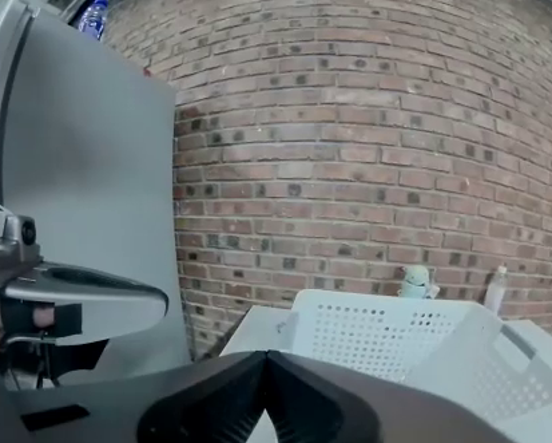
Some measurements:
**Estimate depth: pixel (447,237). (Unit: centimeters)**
53.4 cm

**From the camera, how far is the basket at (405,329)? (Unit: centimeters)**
29.9 cm

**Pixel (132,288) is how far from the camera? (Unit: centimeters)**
11.3 cm

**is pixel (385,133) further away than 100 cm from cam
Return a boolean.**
false

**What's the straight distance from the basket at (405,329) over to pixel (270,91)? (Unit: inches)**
28.8 in

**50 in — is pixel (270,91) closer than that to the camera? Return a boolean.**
true

